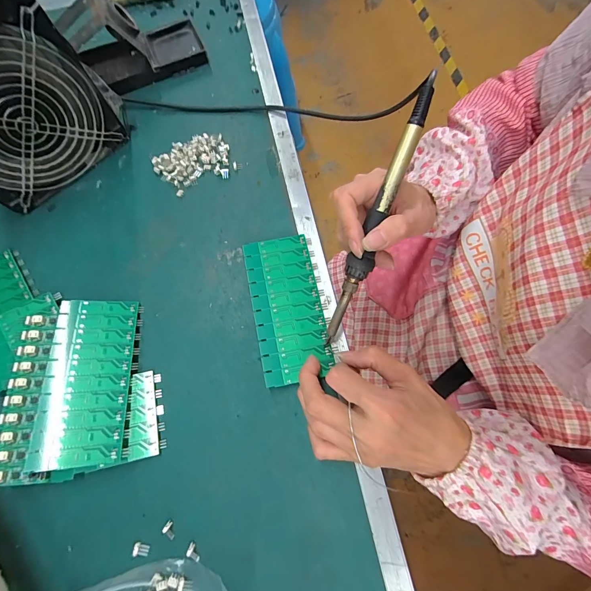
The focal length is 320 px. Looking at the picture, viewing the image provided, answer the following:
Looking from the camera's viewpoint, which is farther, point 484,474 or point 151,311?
point 151,311

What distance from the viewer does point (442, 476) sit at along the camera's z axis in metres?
0.23

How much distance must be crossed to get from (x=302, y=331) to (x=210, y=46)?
407mm

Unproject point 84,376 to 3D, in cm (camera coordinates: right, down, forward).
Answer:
(-17.9, 6.9, 27.1)

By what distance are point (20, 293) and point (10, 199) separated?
10.2 centimetres

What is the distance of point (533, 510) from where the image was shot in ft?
0.70

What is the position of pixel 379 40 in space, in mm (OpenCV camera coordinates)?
(395, -1203, 1512)

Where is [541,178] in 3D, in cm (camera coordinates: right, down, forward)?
(18.7, -8.9, 24.4)

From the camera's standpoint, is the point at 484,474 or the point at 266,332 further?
the point at 266,332

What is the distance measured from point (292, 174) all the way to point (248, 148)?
64 mm

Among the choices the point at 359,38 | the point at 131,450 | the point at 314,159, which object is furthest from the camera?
the point at 359,38

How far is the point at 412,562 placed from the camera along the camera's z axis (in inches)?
34.59

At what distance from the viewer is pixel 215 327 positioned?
30.5 cm

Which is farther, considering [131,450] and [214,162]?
[214,162]

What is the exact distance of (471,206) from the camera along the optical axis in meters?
0.32

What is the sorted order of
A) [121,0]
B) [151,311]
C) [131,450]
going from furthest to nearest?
[121,0] > [151,311] > [131,450]

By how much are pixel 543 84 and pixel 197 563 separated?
1.659ft

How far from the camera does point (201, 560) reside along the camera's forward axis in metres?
0.24

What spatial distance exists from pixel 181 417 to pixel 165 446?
25 mm

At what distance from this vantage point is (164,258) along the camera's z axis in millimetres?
329

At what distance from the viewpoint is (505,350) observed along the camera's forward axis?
280 millimetres

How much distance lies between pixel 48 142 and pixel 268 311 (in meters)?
0.28

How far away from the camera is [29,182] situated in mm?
331
